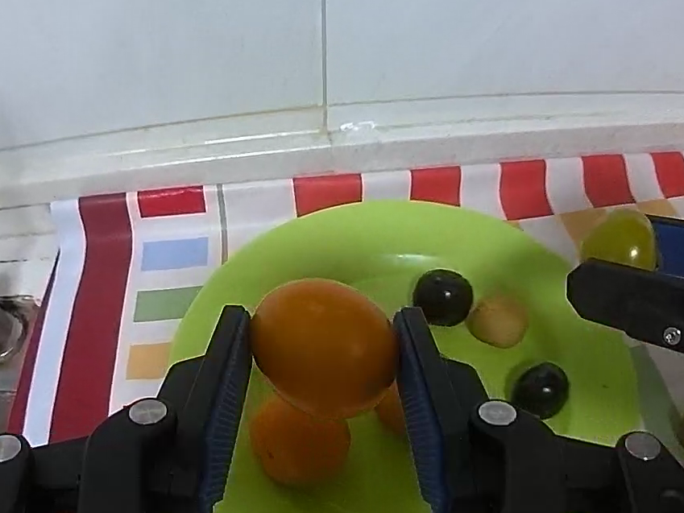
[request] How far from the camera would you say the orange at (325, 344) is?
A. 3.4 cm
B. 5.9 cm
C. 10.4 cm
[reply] C
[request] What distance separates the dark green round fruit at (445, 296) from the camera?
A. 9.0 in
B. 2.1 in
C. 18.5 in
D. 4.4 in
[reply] A
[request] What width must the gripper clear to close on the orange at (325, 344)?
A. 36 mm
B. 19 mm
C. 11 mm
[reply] A
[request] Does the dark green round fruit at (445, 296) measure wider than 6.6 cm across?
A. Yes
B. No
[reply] B
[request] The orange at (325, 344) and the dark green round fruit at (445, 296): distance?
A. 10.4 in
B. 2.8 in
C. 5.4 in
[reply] C
